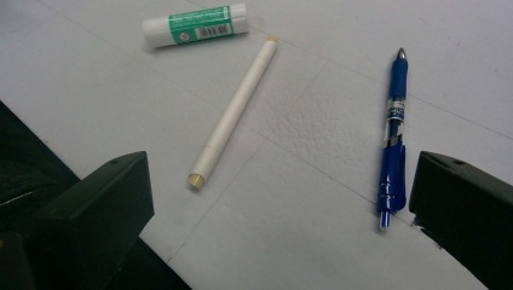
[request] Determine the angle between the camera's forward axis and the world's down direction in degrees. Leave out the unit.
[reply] 27
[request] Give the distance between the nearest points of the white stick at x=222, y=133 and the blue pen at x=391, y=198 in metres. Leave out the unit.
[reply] 0.096
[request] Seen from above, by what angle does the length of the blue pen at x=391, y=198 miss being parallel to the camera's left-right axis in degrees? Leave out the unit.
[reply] 74
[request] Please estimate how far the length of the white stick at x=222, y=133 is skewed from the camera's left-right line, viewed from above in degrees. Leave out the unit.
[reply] 67
